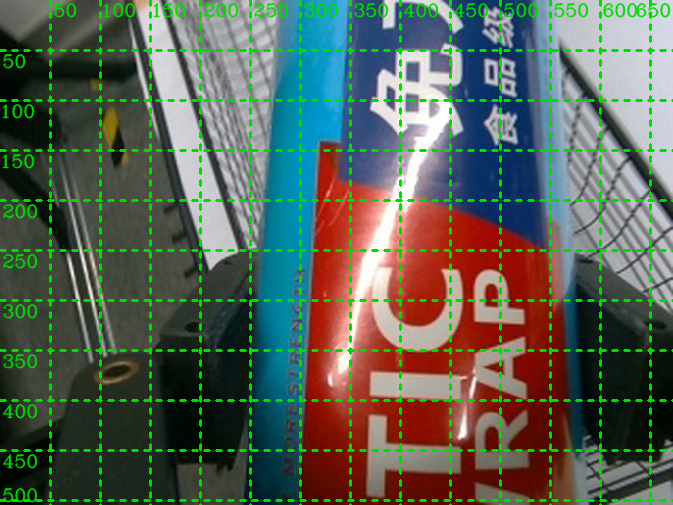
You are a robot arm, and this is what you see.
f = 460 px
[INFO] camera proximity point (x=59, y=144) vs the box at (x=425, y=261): The box at (x=425, y=261).
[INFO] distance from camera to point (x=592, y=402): 7.9cm.
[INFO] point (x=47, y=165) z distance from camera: 135.9cm.
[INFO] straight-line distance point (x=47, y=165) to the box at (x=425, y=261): 157.1cm.
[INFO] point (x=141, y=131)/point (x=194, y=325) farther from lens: Point (x=141, y=131).
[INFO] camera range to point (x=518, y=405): 6.5cm.
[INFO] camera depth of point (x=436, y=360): 6.4cm.
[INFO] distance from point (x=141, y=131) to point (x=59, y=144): 30.1cm.
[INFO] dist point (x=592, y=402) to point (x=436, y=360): 3.7cm.
